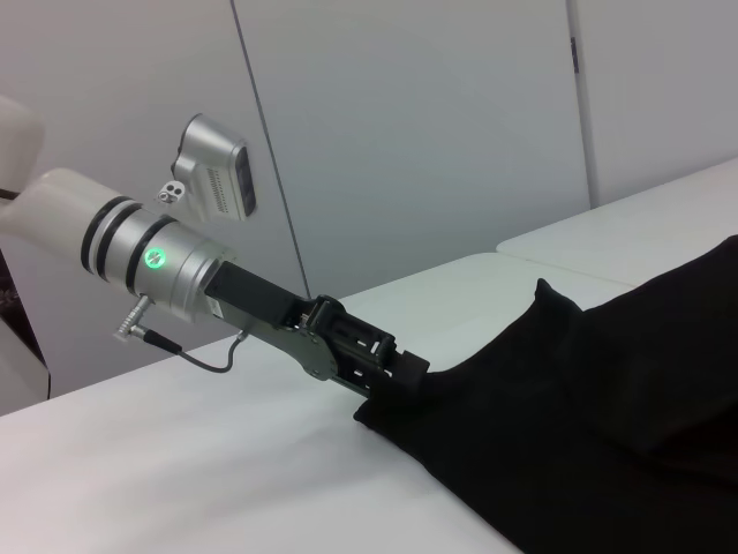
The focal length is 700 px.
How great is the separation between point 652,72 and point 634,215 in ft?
0.661

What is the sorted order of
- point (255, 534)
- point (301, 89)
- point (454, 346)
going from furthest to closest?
point (301, 89)
point (454, 346)
point (255, 534)

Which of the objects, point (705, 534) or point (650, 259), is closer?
point (705, 534)

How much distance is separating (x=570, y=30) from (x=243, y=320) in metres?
0.607

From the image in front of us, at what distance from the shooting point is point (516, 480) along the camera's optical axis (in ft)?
1.271

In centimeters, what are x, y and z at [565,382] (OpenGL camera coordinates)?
(12.8, -7.0, -47.2)

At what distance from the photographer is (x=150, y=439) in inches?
21.46

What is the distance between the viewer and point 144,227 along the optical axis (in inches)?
16.85

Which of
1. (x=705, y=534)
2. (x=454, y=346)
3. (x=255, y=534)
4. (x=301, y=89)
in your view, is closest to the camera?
(x=705, y=534)

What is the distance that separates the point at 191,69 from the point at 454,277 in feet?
1.205

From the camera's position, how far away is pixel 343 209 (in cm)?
85.8

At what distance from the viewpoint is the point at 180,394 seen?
2.023 ft

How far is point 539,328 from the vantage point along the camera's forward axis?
1.797 feet

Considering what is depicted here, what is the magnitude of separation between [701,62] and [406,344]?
60.7cm

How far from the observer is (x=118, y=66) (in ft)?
2.465

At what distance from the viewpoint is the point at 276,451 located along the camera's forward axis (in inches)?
18.93

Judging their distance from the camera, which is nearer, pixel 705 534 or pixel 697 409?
pixel 705 534

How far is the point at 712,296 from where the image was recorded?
551 millimetres

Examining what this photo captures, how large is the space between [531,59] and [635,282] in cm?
34.2

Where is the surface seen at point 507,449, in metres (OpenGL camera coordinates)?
(0.078, -0.101, -0.415)

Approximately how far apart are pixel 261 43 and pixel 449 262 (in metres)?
0.350

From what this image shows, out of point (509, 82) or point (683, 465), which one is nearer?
point (683, 465)

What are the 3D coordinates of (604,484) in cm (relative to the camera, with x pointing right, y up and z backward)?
(12.1, -10.8, -37.0)
